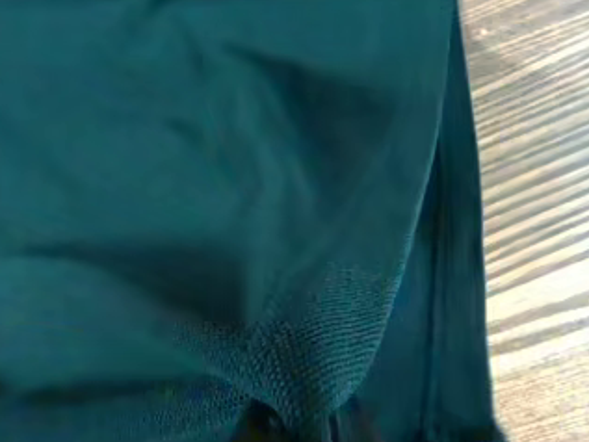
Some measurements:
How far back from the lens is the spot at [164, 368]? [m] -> The depth is 0.365 m.
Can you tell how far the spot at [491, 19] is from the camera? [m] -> About 0.310 m from the camera.
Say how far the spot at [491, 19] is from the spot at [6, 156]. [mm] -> Around 306 mm, point to point.
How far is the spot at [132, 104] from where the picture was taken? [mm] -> I'd say 365 mm.
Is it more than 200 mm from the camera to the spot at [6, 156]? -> Yes.
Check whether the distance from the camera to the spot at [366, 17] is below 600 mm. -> Yes.
